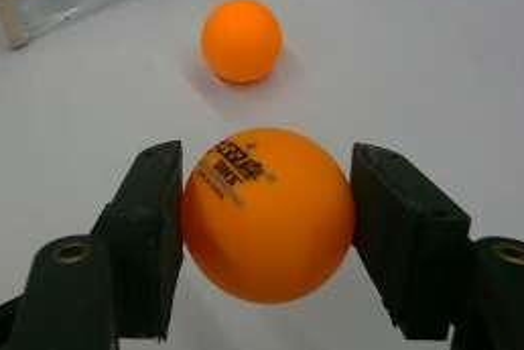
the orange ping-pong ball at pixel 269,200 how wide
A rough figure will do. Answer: about 3 centimeters
